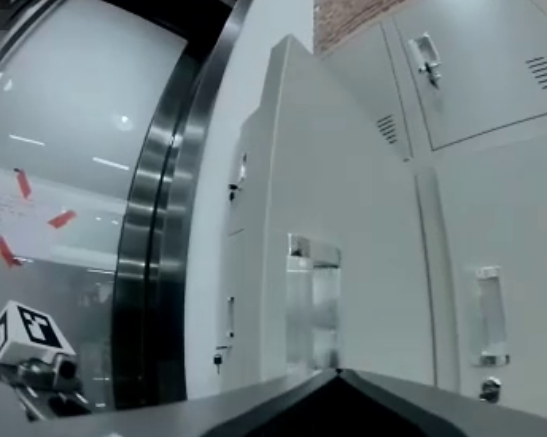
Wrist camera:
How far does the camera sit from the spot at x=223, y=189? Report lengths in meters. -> roughly 0.827 m
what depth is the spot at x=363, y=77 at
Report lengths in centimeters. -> roughly 45.8 cm
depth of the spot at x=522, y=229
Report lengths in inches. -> roughly 6.6 in
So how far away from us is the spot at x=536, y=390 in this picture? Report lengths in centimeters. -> roughly 10.3 cm
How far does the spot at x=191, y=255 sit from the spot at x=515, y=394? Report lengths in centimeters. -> roughly 75.9 cm
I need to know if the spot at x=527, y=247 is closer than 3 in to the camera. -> nope
